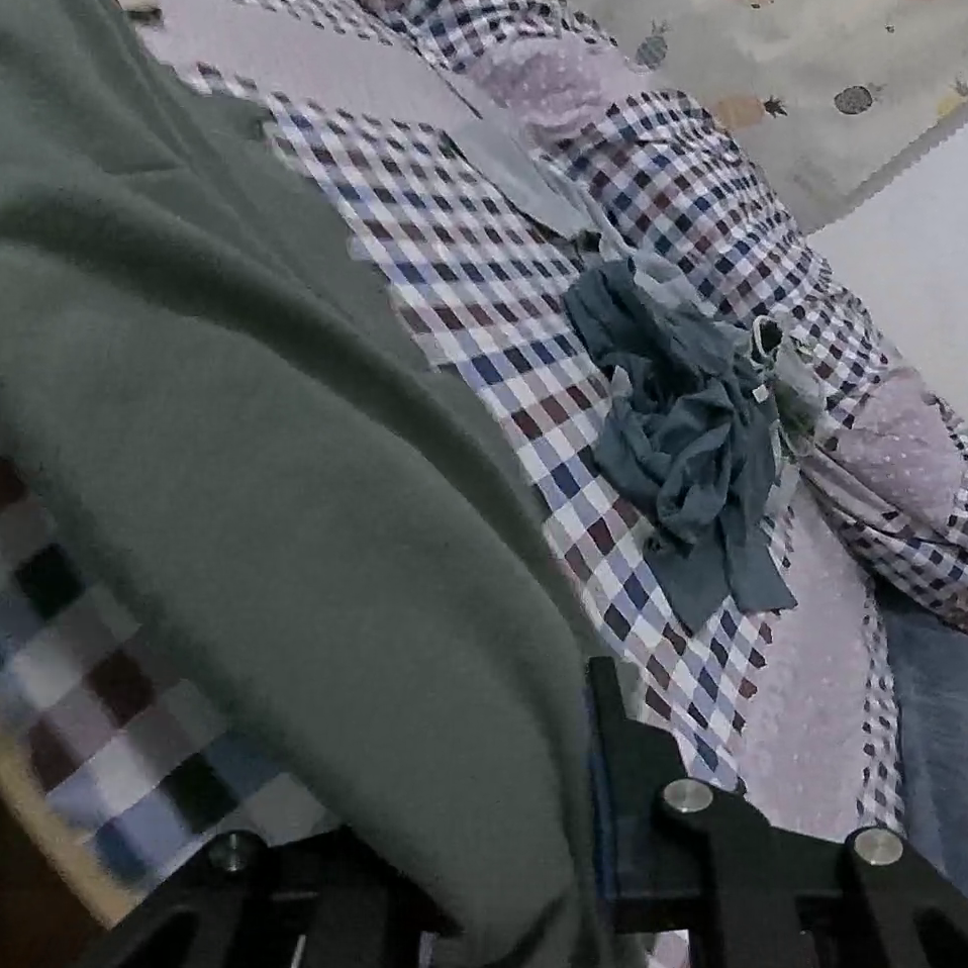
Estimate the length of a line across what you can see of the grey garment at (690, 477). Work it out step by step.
True span ≈ 29.2 cm
Opposite edges: (657, 305), (716, 607)
Span in the image = √((716 − 657)² + (607 − 305)²) = 308 px
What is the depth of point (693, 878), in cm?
6.6
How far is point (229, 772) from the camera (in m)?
0.192
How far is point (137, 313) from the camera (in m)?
0.088
